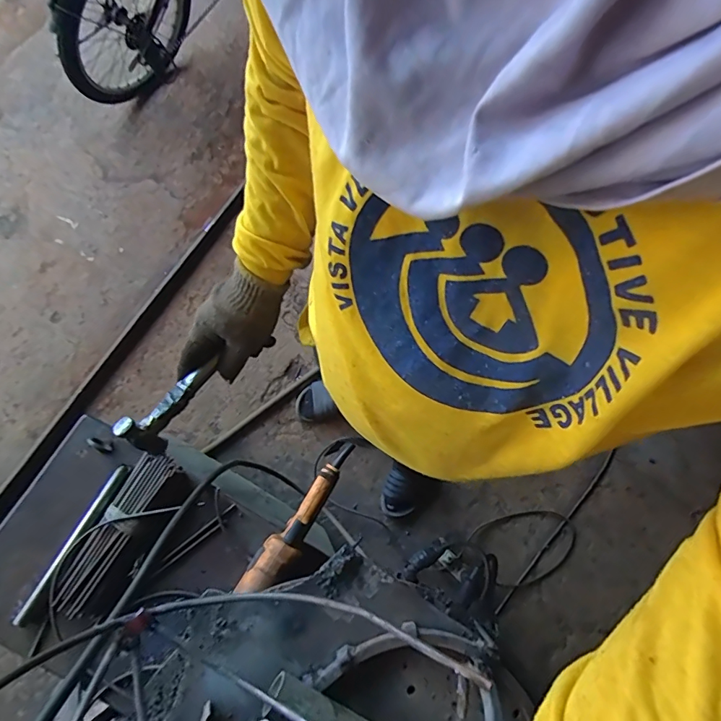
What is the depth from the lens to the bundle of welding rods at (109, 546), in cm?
66.1
